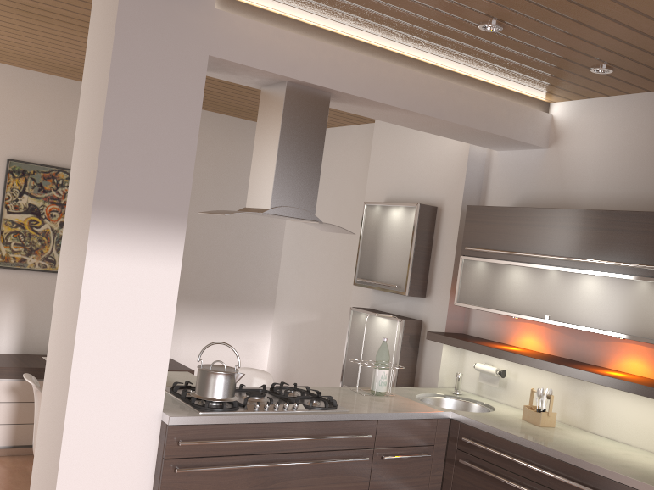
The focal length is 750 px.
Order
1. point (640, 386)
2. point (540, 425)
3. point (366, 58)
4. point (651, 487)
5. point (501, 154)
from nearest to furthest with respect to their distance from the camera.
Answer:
point (651, 487)
point (640, 386)
point (366, 58)
point (540, 425)
point (501, 154)

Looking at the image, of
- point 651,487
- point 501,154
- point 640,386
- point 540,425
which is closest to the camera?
point 651,487

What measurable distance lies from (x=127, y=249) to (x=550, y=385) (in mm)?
2448

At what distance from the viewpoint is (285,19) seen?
3.42m

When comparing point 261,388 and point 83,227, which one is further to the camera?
point 261,388

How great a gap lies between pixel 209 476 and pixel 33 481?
0.76m

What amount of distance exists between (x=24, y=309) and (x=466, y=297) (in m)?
3.35

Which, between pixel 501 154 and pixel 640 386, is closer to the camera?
pixel 640 386

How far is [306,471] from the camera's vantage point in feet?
11.5

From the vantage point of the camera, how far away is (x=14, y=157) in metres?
5.57

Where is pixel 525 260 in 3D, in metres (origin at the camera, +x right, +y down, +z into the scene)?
(1.06, 0.08, 4.01)

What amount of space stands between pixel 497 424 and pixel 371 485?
0.71 meters

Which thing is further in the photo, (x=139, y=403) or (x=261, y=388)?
(x=261, y=388)

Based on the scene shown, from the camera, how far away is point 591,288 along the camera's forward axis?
12.0 ft

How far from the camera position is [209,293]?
21.2 feet

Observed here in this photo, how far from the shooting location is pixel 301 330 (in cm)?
640

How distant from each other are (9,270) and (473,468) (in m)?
3.70

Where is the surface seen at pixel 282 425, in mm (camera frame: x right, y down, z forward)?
(-205, 827, 3429)

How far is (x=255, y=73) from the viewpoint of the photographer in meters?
3.43

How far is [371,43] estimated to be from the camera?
3664mm

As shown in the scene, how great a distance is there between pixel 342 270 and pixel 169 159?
3013mm

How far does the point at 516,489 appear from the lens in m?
3.57

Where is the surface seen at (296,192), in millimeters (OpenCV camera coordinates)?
(-144, -246, 3565)
